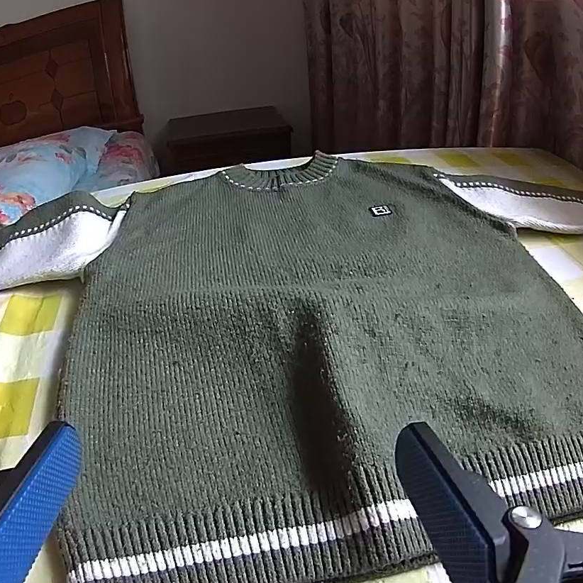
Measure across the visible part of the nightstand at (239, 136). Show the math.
True size ≈ 49.1 cm
Opposite edges: (164, 147), (291, 129)
Size in pixels = sqrt((291 - 164)^2 + (147 - 129)^2) = 128 px
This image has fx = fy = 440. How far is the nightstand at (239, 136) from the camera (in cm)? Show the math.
Depth = focal length * true size / size in pixels = 440 * 49.1 / 128 = 168.8 cm
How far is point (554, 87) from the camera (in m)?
0.551
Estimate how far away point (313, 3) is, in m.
1.431
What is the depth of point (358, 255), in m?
0.356
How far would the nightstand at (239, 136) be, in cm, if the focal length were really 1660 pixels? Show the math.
Depth = focal length * true size / size in pixels = 1660 * 49.1 / 128 = 636.8 cm
